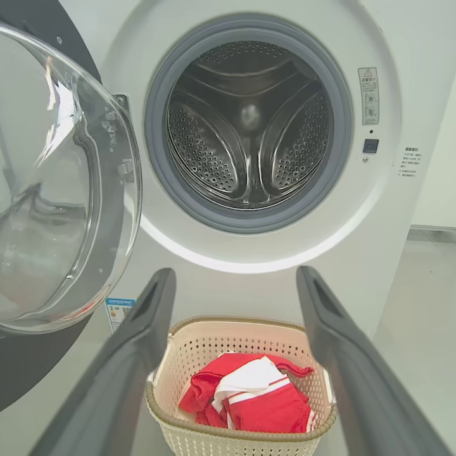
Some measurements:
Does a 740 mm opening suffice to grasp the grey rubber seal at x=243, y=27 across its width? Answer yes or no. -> Yes.
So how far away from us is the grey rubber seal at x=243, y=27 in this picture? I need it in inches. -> Roughly 16.9 in.
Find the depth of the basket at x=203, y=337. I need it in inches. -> Roughly 24.1 in.
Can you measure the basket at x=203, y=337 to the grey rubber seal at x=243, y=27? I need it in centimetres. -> Roughly 53.2 cm.
